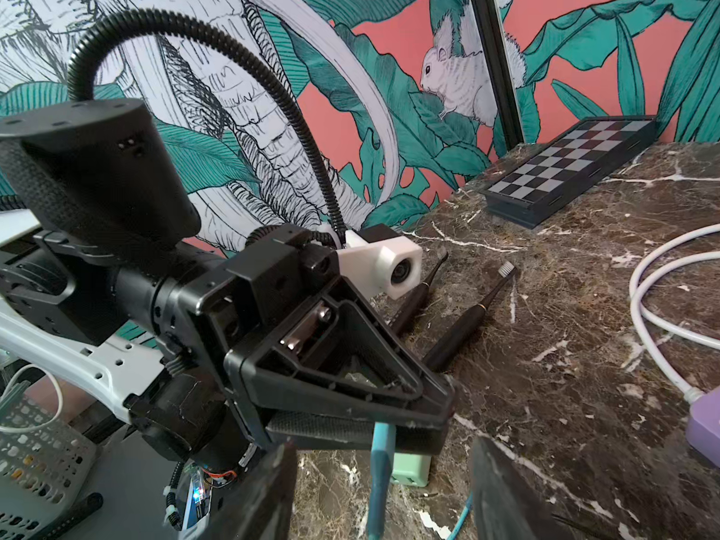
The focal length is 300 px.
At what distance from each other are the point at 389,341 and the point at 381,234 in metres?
0.089

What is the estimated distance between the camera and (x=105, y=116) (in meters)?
0.131

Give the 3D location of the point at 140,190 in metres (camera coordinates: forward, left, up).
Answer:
(0.146, 0.100, 0.034)

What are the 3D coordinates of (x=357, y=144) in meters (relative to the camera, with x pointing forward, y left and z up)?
(0.637, 0.001, 0.243)

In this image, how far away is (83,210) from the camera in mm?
138

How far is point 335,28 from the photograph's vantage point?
56.1cm

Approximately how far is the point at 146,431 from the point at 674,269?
1.835 ft

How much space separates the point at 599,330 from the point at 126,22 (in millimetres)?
391

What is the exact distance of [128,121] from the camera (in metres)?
0.137

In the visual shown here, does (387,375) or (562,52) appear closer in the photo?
(387,375)

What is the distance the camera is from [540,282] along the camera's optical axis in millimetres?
366

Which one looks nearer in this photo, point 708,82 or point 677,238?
point 677,238

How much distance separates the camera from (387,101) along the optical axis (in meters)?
0.627

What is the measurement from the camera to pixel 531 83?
625 mm

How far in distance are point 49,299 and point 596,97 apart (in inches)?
29.84

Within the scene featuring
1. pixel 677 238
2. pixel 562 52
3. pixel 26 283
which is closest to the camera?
pixel 26 283

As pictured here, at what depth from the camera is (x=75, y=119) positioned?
0.431ft

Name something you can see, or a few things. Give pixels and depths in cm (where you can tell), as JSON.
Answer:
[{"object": "teal cable", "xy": [381, 449]}, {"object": "perforated grey basket", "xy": [21, 449], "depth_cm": 49.2}, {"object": "electric toothbrush", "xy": [461, 326], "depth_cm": 35.1}]
